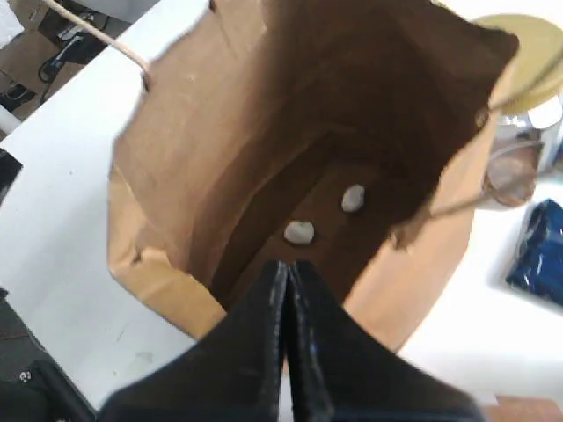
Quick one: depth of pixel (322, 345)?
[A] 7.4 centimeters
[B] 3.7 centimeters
[A]
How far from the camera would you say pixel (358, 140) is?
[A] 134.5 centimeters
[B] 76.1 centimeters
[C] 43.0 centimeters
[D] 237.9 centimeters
[C]
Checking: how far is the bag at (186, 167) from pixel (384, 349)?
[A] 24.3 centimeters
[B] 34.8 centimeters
[A]
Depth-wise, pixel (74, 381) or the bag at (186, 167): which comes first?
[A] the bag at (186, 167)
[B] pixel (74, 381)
[A]
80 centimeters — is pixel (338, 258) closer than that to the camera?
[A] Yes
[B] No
[A]
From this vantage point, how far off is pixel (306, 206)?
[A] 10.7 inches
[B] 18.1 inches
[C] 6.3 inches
[B]
